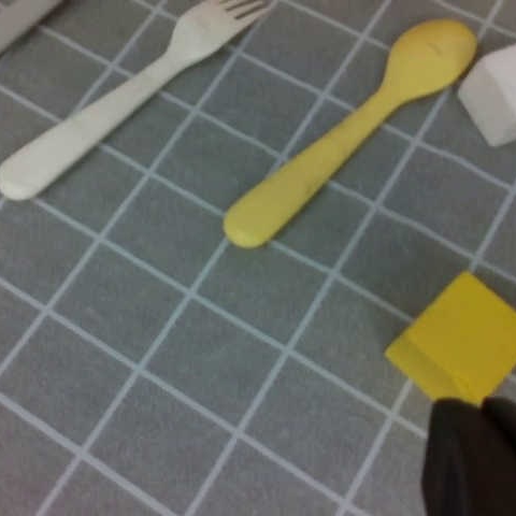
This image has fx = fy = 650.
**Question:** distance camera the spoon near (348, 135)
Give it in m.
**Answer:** Around 0.297 m

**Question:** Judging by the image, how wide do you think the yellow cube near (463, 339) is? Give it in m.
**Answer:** Around 0.047 m

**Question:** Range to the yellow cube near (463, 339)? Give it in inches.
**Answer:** Around 9.2 in

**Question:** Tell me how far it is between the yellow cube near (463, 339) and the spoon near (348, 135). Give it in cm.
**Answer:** Around 11.0 cm

